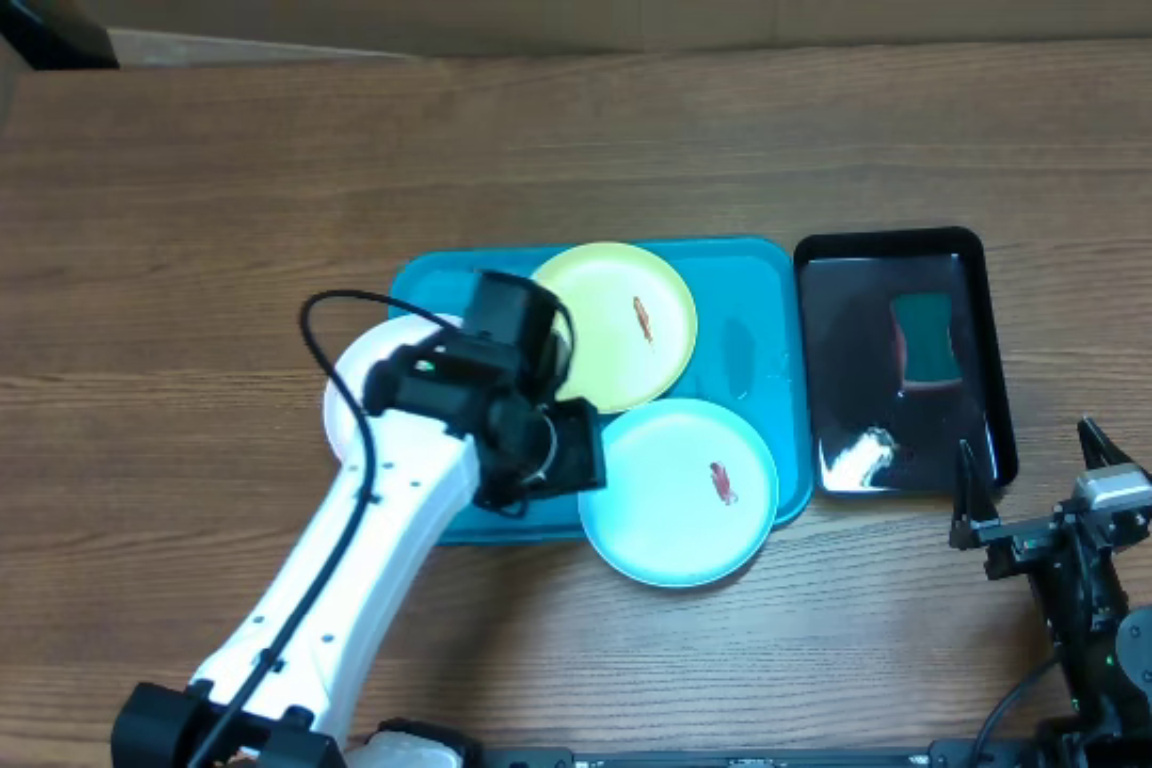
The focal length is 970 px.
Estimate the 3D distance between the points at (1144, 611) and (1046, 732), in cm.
16.9
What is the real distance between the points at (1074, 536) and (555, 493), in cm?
37.4
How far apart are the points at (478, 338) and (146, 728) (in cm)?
29.2
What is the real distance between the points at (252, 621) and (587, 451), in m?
0.30
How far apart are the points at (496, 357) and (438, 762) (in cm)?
27.5
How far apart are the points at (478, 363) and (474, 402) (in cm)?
3.2
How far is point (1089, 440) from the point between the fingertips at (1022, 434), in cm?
5.0
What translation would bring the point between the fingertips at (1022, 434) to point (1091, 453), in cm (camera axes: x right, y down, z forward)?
5.2, 1.5, -0.2
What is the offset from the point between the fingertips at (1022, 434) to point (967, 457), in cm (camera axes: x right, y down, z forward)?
-4.8, 1.7, -1.9
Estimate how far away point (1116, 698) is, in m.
0.62
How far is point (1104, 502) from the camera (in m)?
0.74
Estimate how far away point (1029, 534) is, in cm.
68.1
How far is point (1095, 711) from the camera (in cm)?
65.9
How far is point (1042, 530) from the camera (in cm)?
68.2
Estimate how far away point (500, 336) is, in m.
0.62
